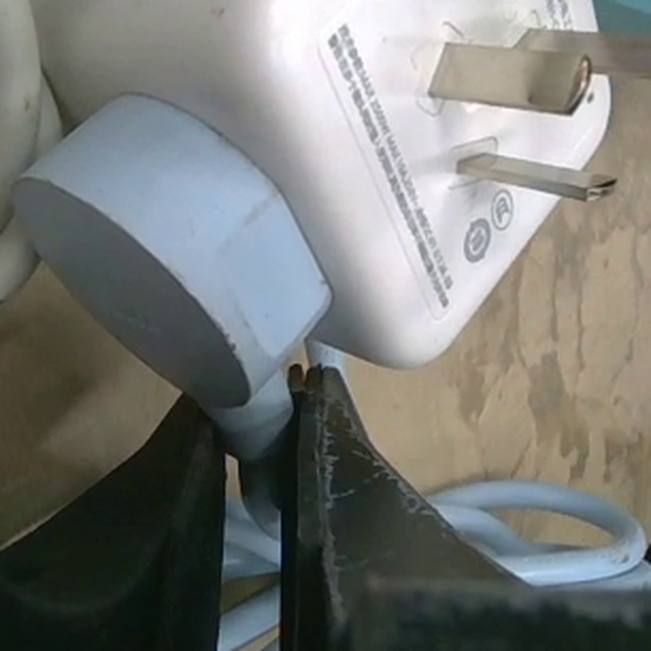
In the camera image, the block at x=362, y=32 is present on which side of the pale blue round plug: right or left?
right
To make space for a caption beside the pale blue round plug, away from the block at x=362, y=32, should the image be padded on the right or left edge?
left
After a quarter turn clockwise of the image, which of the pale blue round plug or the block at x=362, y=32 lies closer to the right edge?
the block
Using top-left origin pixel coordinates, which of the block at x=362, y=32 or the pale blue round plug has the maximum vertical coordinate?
the pale blue round plug
